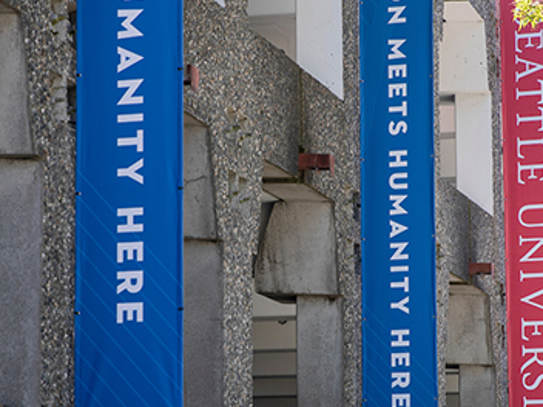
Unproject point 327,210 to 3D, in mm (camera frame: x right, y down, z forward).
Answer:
(462, 57, 10922)

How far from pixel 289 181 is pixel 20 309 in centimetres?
421

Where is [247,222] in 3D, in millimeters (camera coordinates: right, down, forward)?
(-164, 133, 9168)

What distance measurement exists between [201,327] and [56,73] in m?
2.35

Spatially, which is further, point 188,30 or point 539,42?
point 539,42

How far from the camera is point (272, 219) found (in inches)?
432

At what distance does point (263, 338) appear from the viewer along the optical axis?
652 inches

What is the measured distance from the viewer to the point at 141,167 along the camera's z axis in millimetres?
6480

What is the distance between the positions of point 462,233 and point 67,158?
8395 millimetres

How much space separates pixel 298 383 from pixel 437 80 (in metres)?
4.07

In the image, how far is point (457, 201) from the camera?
14.5m

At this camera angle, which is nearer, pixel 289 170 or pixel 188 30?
pixel 188 30

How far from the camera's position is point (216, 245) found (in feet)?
28.3

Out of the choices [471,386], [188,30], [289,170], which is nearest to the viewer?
[188,30]

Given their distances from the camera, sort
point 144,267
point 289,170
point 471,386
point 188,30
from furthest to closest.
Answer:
point 471,386, point 289,170, point 188,30, point 144,267

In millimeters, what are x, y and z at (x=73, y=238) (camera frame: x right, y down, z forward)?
(-1000, 176, 6784)

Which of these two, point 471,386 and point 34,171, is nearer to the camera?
point 34,171

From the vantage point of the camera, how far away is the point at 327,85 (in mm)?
11126

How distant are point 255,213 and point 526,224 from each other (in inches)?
250

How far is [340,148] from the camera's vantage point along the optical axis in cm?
1115

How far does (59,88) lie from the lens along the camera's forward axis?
6797 millimetres

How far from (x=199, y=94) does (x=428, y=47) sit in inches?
127

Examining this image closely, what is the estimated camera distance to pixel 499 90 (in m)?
16.1
